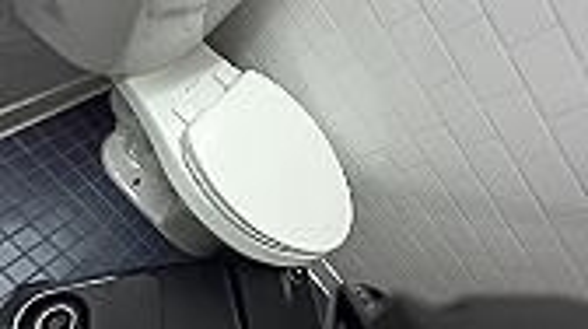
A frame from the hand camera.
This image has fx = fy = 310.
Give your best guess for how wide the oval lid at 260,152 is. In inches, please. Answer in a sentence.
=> It measures about 16.3 in.
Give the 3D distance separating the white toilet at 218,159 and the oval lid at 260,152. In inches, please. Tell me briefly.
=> approx 4.1 in
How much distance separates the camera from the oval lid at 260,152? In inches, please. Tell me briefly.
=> Maybe 25.8 in.
